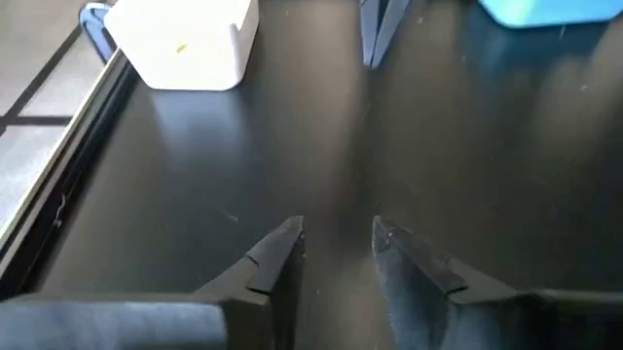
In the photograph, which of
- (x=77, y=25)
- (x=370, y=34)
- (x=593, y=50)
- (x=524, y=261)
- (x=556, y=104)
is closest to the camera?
(x=370, y=34)

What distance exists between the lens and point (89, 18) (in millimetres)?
440

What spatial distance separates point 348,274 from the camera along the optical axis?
0.254 metres

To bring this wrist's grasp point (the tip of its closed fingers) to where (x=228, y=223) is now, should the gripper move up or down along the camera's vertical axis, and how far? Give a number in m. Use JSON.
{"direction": "down", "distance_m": 0.022}

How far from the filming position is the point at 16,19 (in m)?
2.203

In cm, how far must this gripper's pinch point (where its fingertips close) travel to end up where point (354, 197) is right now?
18.7

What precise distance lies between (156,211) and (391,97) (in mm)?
281

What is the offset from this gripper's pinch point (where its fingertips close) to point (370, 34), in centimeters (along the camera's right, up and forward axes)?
(2.7, 11.3, 9.6)

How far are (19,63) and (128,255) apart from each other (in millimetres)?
2432

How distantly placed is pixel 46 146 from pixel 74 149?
5.224 ft

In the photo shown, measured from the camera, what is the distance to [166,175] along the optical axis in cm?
31.5

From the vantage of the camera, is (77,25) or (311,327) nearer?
(311,327)

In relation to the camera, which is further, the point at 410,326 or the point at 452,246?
the point at 452,246

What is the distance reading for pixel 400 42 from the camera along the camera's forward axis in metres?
0.437

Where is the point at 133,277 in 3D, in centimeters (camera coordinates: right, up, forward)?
(-14.7, -8.2, 25.6)

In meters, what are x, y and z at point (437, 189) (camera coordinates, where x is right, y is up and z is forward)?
(0.117, -0.011, 0.298)

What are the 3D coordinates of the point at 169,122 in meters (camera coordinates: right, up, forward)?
(-0.163, 0.062, 0.357)

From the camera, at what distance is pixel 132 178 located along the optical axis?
0.314m

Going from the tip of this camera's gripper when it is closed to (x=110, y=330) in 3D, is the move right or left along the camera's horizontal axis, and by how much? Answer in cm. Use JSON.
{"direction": "left", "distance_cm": 3.4}

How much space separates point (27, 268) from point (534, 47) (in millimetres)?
616

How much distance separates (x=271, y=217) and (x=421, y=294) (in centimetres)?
22.4

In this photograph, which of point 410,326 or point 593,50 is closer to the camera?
point 410,326

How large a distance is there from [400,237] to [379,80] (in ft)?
1.114

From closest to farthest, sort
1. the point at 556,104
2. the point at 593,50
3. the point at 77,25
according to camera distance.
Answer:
the point at 556,104 < the point at 593,50 < the point at 77,25

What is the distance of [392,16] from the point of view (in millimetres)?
199

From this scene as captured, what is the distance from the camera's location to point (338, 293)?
24.6 cm

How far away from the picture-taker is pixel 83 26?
0.451 metres
